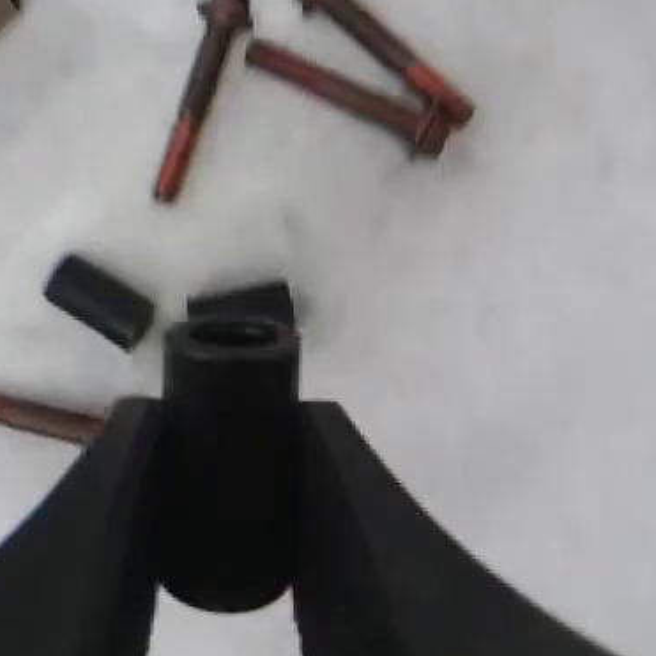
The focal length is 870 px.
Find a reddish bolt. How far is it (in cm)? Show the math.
Location: (427, 131)
Edges: (256, 40), (444, 139)
Apparent size = √((444 - 256)² + (139 - 40)²) = 212 px
Physical size ≈ 7.3 cm
Depth = focal length · physical size / apparent size = 870 · 7.3 / 212 = 30.0 cm
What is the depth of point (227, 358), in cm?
10.4
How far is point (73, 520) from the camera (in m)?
0.084
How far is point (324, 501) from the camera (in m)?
0.092
